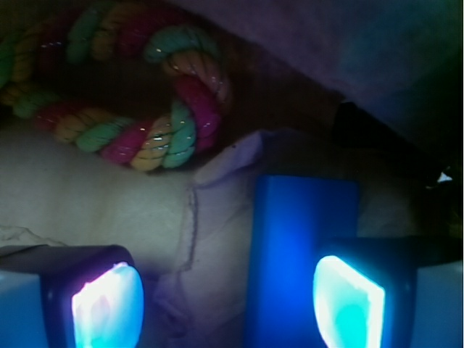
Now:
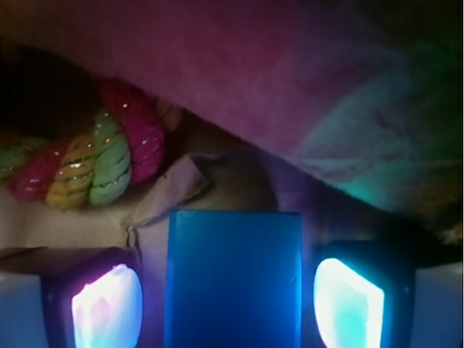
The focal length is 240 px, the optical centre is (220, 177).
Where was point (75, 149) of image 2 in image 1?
[157, 127]
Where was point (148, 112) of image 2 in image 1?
[211, 103]
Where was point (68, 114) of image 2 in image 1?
[144, 104]
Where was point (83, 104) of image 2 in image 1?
[156, 97]
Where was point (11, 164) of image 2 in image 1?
[108, 136]
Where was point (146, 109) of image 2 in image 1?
[209, 101]
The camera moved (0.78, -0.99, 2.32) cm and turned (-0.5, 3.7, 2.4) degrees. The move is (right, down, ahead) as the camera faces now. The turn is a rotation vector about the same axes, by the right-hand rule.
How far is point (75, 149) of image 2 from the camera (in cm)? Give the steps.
In image 1: (157, 127)
Lens distortion: too large to triangulate
Depth by eye ≈ 5.5 cm
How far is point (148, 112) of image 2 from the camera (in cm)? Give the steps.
In image 1: (211, 103)
Lens distortion: small
With the camera's turn undone = (211, 103) rotated by (0.5, -3.7, -2.4) degrees = (192, 101)
Disparity in x = 192 - 148 = 44 px
Pixels from centre = 192 - 220 = -28 px
Depth = (focal length × move right - pixels from centre × move ahead) / disparity = (240 × 0.78 - (-28) × 2.32) / 44 = (187.2 - (-64.96)) / 44 = 252.16 / 44 = 5.7 cm
